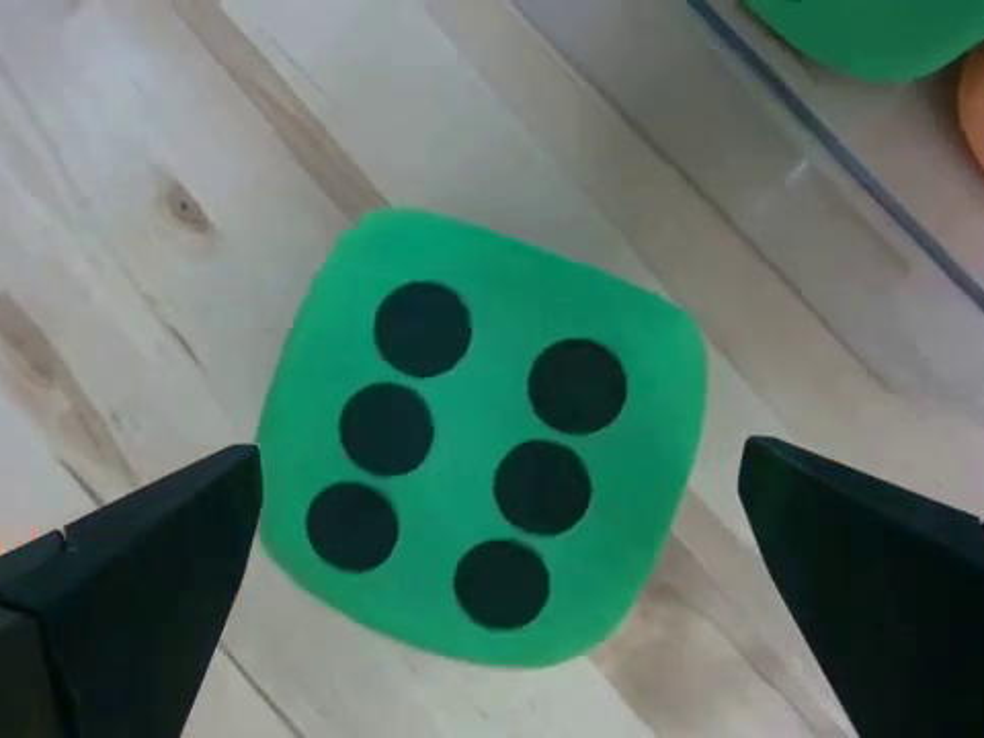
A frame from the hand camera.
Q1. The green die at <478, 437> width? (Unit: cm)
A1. approximately 7.6 centimetres

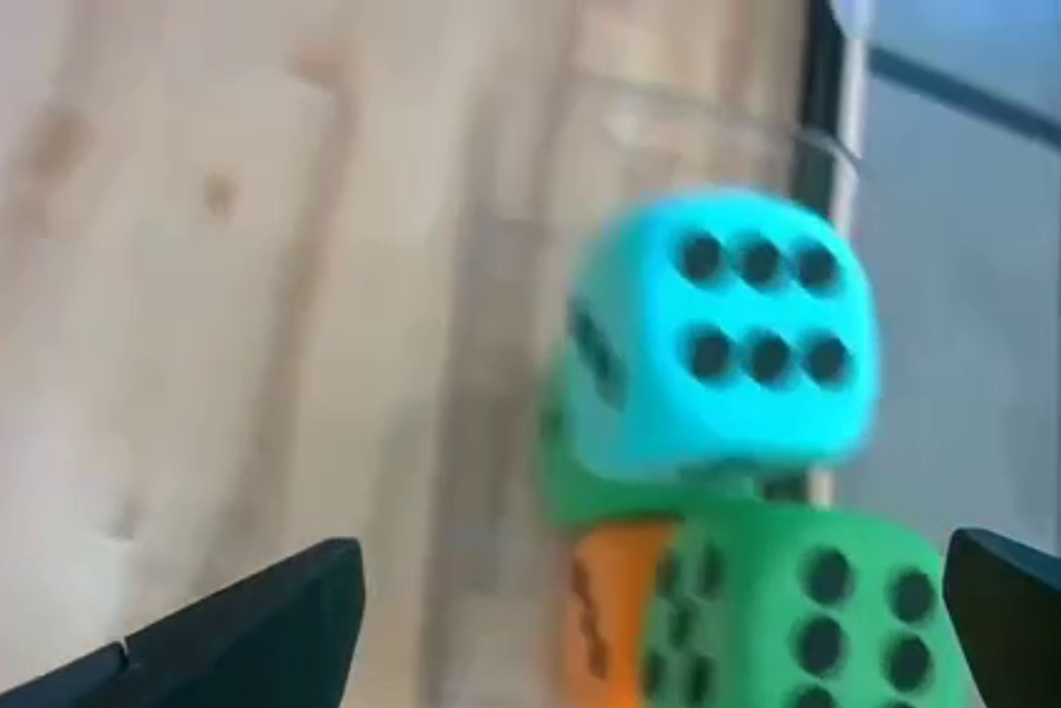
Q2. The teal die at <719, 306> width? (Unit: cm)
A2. approximately 9.3 centimetres

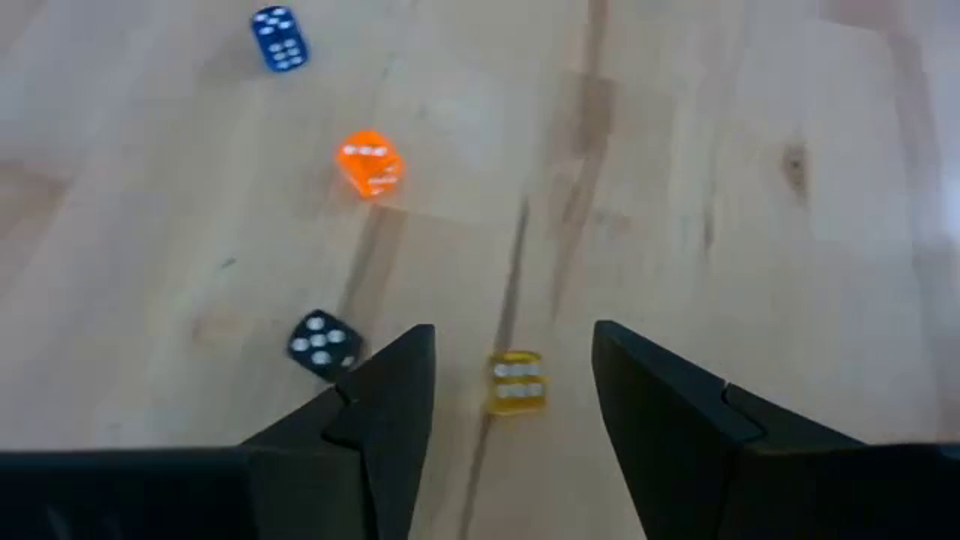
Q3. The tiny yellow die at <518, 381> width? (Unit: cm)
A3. approximately 1.3 centimetres

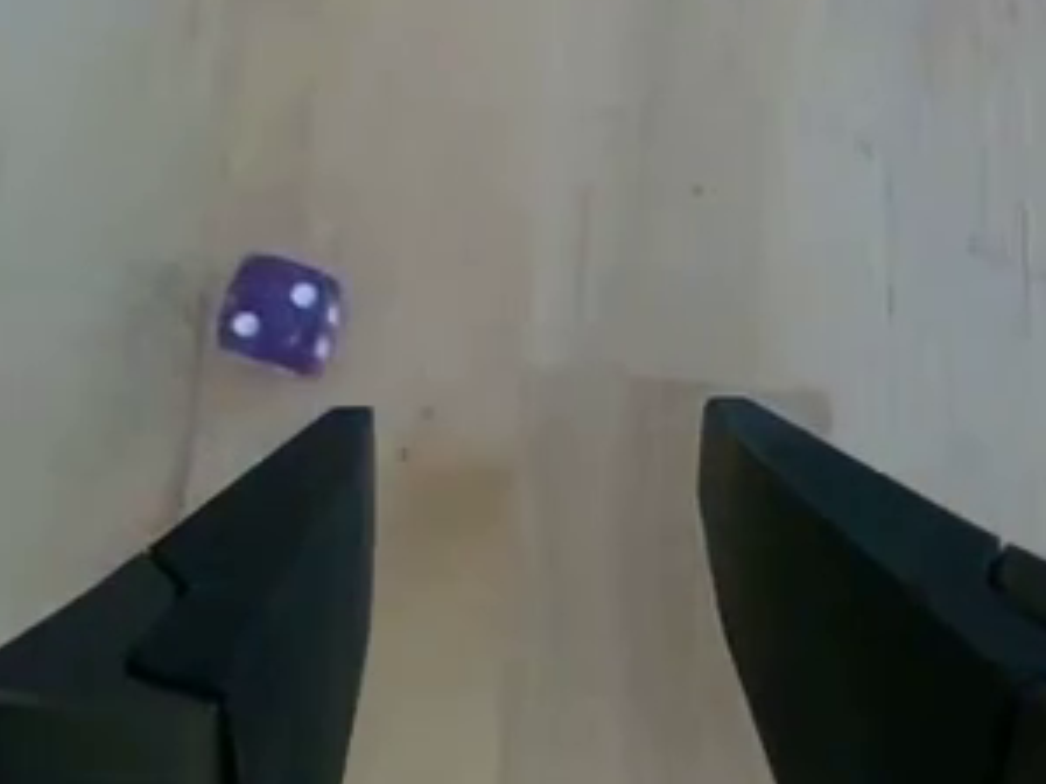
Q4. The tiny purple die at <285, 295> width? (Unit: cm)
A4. approximately 1.5 centimetres

